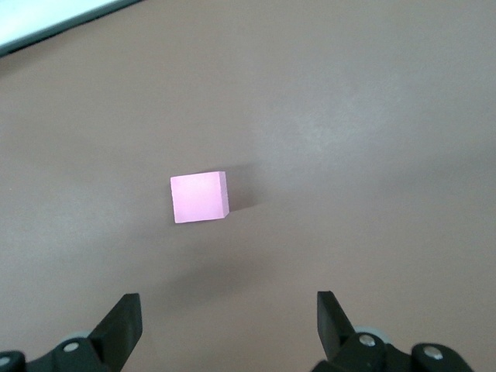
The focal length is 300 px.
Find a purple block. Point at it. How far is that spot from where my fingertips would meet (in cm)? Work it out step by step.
Where the fingertips would meet: pixel (230, 296), depth ≈ 16.4 cm
Purple block: pixel (198, 194), depth ≈ 37.1 cm
Ahead = object depth − fingertip depth = 37.1 − 16.4 = 20.7 cm
Right of the fingertips ≈ -5.2 cm
Down from the fingertips ≈ -5.1 cm
Distance = √(ahead² + right² + down²) = √(20.7² + (-5.2)² + (-5.1)²) = 21.9 cm
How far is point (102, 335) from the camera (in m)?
0.11
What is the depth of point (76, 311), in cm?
45.4
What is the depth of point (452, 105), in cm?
40.4
